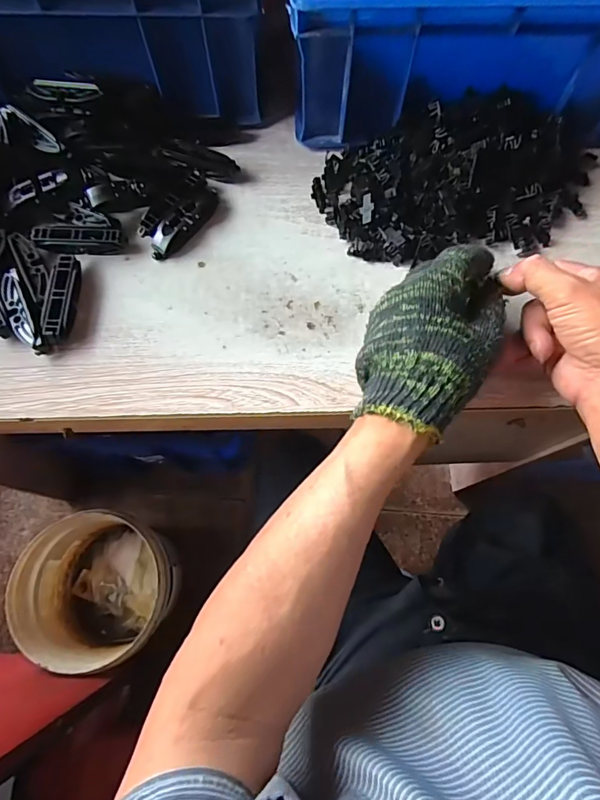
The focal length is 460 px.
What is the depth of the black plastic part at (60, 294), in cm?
37.9
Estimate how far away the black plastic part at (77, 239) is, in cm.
39.6
